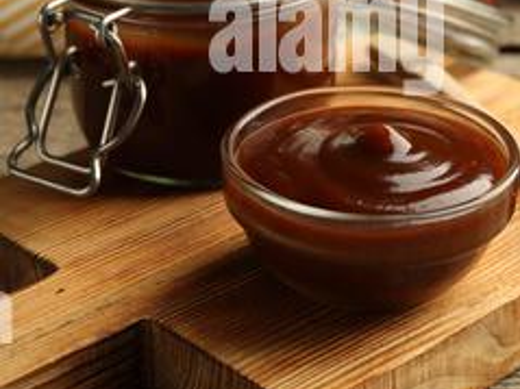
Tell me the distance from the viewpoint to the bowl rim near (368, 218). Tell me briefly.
Maybe 696 mm.
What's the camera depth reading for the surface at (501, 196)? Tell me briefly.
Around 718 mm.
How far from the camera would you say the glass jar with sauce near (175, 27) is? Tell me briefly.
778 mm, roughly.
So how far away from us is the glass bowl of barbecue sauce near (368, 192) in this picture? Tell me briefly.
713 mm or so.
